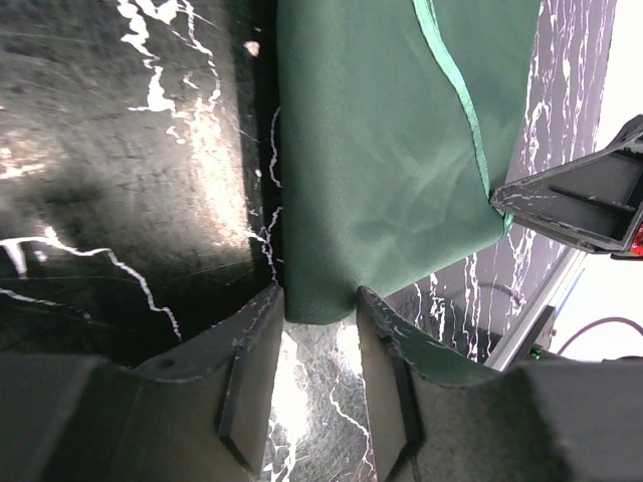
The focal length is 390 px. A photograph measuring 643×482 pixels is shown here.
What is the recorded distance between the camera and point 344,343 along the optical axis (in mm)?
195

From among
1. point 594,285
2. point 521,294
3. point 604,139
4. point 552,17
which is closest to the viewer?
point 552,17

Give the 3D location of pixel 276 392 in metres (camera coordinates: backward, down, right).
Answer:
(-0.166, 0.063, -0.020)

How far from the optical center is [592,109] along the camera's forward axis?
0.473m

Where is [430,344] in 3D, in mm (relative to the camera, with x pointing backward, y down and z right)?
(-91, 23, 25)

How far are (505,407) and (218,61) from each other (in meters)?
0.117

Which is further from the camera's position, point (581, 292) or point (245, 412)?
point (581, 292)

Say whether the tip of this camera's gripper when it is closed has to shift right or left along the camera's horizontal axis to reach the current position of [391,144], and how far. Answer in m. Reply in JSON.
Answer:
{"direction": "right", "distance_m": 0.034}

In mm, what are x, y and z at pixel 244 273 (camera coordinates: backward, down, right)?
(-141, 10, -28)

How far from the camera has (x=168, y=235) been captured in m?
0.117

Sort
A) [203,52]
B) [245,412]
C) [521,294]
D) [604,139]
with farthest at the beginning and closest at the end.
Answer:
[604,139] → [521,294] → [203,52] → [245,412]

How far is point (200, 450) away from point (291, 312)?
98 mm

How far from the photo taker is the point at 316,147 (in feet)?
0.471

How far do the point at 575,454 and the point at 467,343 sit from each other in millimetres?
314

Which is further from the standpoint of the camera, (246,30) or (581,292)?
(581,292)

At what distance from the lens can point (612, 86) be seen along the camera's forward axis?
507 mm

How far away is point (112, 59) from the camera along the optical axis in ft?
0.318

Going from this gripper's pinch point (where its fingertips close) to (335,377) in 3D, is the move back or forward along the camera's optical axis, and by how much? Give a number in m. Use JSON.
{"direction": "forward", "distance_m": 0.046}

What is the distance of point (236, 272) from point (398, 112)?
106mm

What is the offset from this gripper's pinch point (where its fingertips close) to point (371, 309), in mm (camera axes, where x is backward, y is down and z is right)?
(30, 0, 17)

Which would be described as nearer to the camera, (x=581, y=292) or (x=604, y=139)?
(x=604, y=139)

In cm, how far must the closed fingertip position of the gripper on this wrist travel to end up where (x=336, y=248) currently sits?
2.2

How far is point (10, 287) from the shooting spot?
0.300 ft

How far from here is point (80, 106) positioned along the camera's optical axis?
3.71 inches

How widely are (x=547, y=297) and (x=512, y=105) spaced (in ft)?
1.025

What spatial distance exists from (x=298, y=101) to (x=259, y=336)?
0.264ft

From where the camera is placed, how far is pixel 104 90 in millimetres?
97
